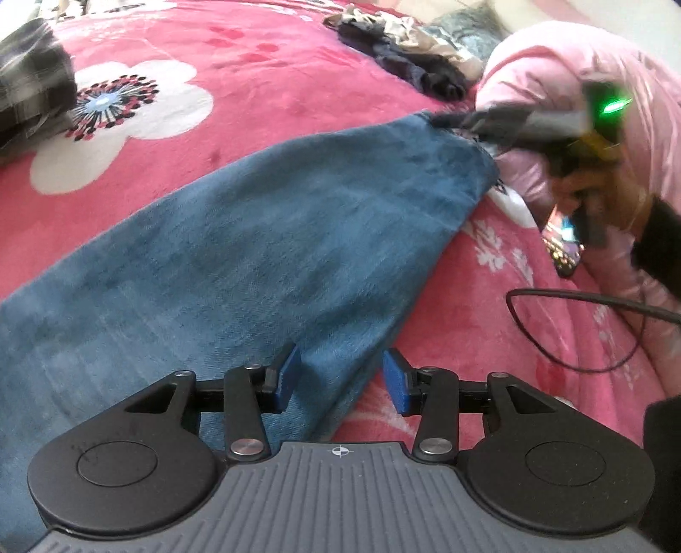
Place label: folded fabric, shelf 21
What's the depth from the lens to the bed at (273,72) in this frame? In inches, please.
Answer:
about 13.4 inches
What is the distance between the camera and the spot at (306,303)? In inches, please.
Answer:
about 6.9 inches
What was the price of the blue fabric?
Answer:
The photo cannot show that.
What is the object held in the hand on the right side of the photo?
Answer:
It is a dark hand-held device with a glowing green light.
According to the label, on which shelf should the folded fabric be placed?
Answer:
Shelf 21.
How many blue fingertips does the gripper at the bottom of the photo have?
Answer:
The gripper has two blue fingertips.
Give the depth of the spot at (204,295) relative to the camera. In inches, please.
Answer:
about 6.1 inches
